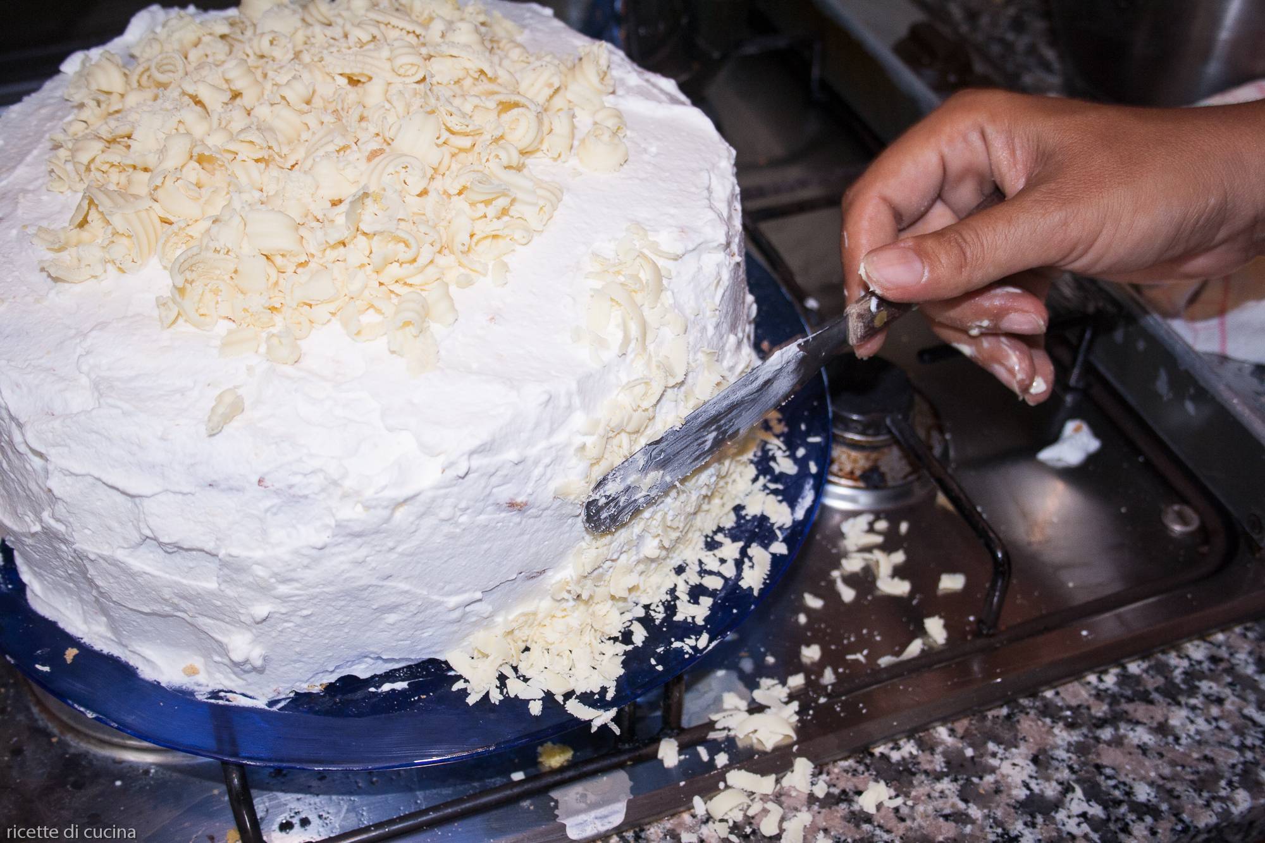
> The stove burner at [98, 733] — depth?
~50.8 centimeters
> Depth order question: does pixel [1135, 294] come after pixel [550, 326] going away from the camera? (Y/N)
Y
> Let me know the depth of the metal spatula.
~47.0 centimeters
> please estimate depth for pixel [998, 226]
~47.1 centimeters
